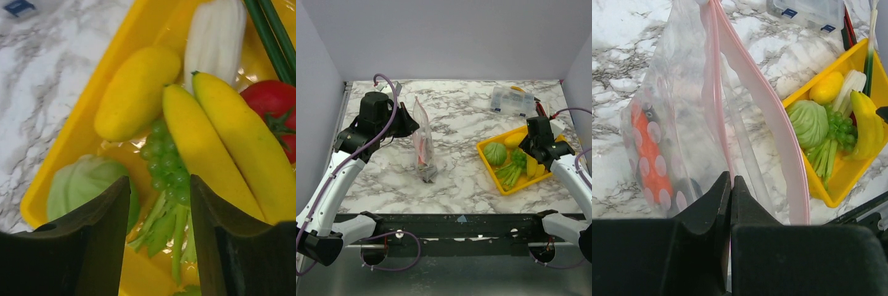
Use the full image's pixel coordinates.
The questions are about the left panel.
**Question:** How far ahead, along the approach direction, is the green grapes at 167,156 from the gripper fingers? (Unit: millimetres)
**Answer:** 68 millimetres

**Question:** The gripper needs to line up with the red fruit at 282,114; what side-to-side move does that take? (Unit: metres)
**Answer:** 0.102 metres right

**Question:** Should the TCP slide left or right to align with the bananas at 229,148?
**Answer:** right

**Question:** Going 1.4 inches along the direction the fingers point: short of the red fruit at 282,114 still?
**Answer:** yes

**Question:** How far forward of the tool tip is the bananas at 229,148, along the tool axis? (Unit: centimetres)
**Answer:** 4.0 centimetres

